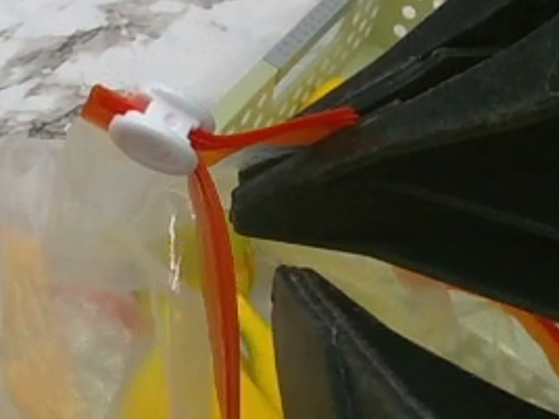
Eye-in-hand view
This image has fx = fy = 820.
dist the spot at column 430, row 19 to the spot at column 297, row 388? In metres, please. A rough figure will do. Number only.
0.07
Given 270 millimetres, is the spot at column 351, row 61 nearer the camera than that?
no
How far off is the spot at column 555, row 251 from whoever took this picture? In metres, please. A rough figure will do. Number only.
0.17
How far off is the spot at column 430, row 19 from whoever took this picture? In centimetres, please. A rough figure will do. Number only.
15
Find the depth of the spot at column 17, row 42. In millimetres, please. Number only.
490
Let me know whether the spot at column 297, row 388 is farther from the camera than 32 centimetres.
no
